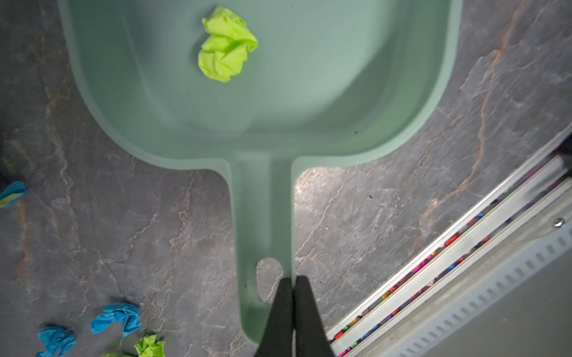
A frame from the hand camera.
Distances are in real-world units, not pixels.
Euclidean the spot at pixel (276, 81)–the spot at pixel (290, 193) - 6 cm.
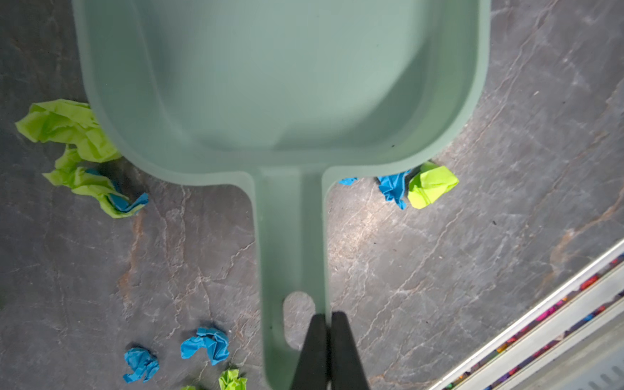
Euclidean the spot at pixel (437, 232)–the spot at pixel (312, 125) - 11 cm.
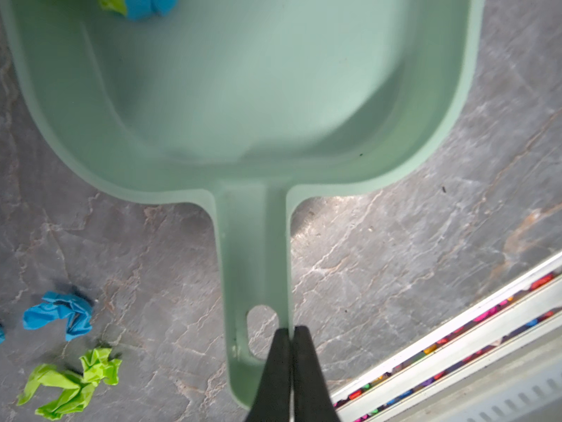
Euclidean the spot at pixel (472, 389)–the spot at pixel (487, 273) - 11 cm.
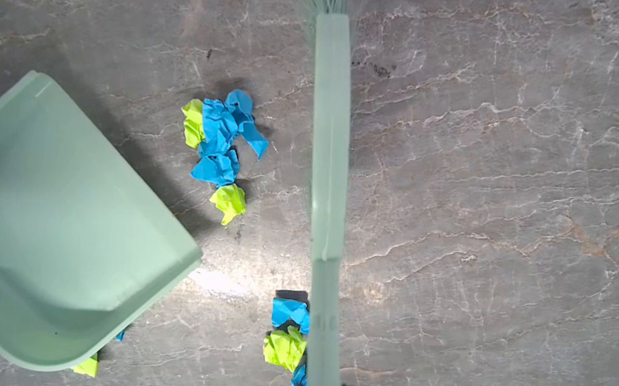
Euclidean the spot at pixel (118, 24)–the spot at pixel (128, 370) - 24 cm.
